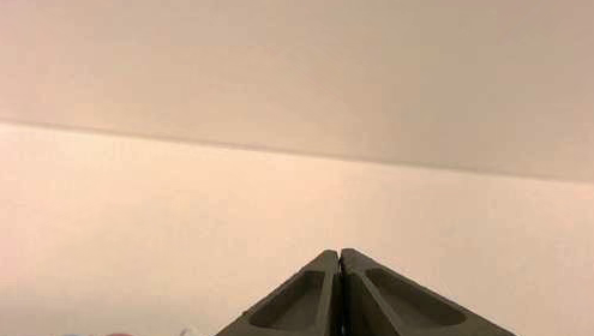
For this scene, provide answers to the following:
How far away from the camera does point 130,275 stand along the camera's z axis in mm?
563

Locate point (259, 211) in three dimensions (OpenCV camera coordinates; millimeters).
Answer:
(-45, 54, 627)

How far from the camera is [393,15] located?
56.5 cm

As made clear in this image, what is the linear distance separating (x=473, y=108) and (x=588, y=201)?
181 millimetres

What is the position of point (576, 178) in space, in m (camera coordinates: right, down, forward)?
(0.354, 0.013, 0.636)

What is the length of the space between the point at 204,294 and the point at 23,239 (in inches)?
9.78

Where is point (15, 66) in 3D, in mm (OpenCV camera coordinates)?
(-401, -144, 735)

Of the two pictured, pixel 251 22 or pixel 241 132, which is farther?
pixel 241 132

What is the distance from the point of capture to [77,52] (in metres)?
0.695

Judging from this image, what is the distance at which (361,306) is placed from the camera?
0.351 feet

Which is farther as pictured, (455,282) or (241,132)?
(241,132)

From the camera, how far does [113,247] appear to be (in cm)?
59.5

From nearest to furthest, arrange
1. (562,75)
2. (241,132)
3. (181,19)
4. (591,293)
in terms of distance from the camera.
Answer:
(591,293)
(562,75)
(181,19)
(241,132)

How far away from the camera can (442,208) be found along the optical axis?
61.4 cm

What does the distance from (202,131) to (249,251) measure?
0.736ft

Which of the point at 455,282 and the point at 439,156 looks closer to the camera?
the point at 455,282

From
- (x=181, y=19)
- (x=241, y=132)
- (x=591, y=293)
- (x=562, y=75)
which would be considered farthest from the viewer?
(x=241, y=132)

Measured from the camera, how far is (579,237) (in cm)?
56.7

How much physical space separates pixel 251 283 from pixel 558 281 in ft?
1.063

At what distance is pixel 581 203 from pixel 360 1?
0.357 meters

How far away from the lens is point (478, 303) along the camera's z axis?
1.674 ft

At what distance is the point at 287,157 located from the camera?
70.2 centimetres

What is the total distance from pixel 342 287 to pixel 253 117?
1.913ft
